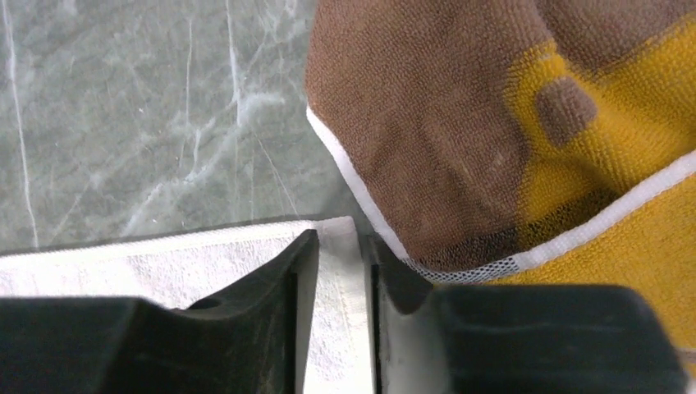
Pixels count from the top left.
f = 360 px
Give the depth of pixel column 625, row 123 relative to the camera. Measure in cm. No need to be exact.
roughly 10 cm
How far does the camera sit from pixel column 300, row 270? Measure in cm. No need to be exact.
roughly 11 cm
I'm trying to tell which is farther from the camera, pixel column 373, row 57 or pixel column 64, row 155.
pixel column 64, row 155
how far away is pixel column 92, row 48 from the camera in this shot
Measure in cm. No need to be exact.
roughly 16 cm
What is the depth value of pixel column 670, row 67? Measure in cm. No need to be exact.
roughly 9 cm
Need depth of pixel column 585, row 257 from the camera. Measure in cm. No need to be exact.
roughly 10 cm
